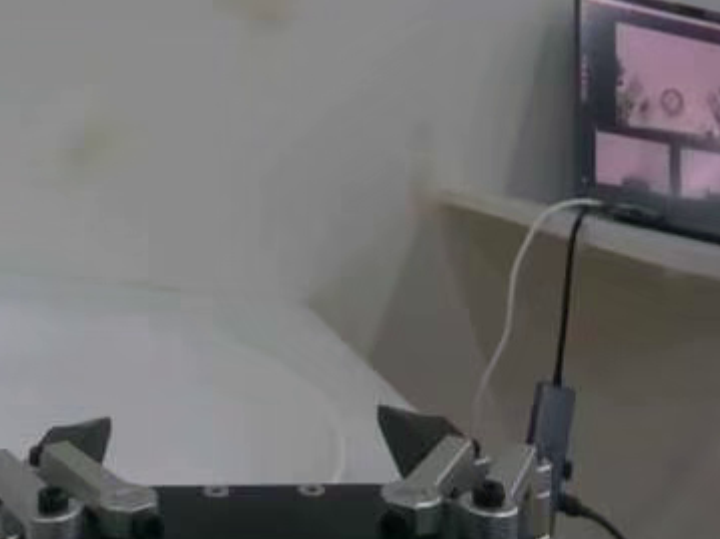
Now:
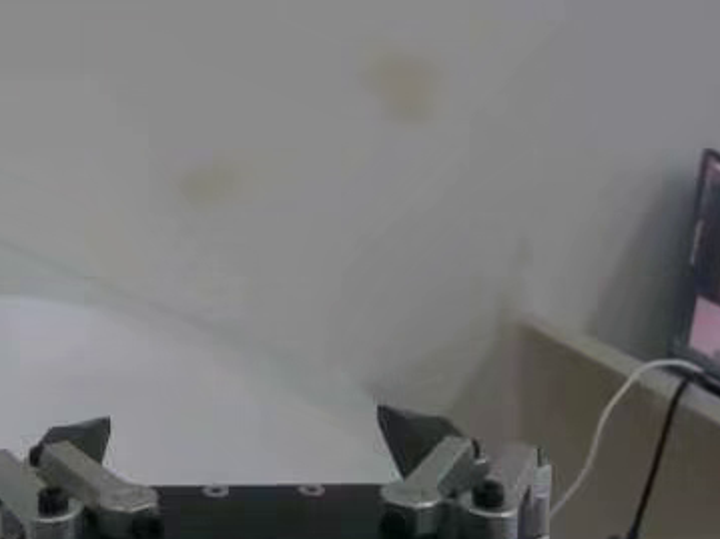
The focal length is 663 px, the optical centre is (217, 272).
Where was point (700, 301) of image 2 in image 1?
[599, 134]
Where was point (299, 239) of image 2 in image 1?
[200, 176]
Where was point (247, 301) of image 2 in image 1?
[167, 250]
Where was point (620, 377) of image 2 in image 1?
[524, 230]
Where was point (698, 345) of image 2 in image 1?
[605, 177]
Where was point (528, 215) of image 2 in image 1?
[419, 94]
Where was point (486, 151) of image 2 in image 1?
[360, 41]
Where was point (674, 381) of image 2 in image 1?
[571, 221]
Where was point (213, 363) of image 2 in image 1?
[125, 321]
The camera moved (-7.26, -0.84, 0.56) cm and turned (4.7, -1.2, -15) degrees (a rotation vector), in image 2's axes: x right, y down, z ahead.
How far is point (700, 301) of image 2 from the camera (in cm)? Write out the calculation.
In image 1: (599, 134)
Lens distortion: too large to triangulate
Depth ~ 69.9 cm
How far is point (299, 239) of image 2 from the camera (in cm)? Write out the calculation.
In image 1: (200, 176)
Lens distortion: small
Without the rotation = (200, 176) rotated by (-4.7, 1.2, 15) degrees = (232, 231)
Shift in x = 232 - 299 = -67 px
Pixels from centre = 232 - 217 = 15 px
Depth = (focal length * move right - pixels from centre * move ahead) / shift = (663 * (-7.26) - 15 * 0.56) / (-67) = (-4813.38 - 8.4) / (-67) = -4821.78 / (-67) = 72.0 cm
